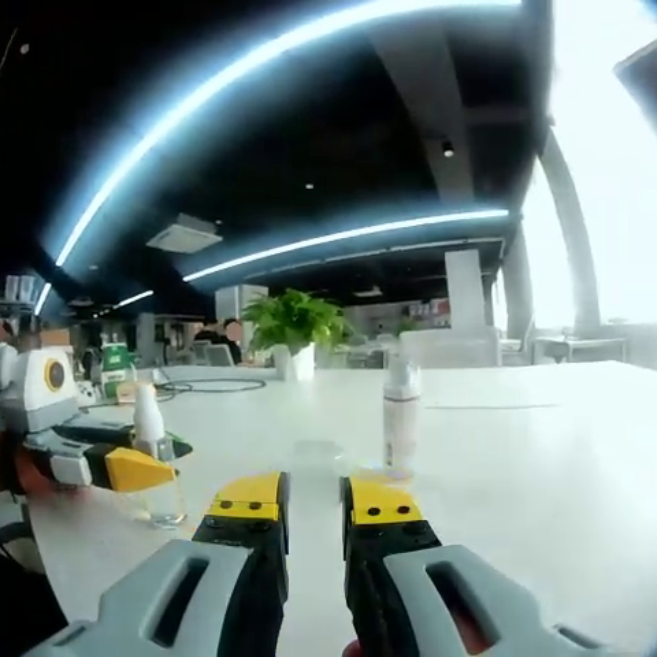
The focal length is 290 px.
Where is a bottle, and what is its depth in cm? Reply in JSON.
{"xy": [403, 375], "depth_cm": 25.4}
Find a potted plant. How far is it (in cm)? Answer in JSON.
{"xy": [293, 320], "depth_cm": 92.0}
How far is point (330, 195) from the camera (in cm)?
318.1
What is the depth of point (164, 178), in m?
2.43
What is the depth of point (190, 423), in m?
0.46
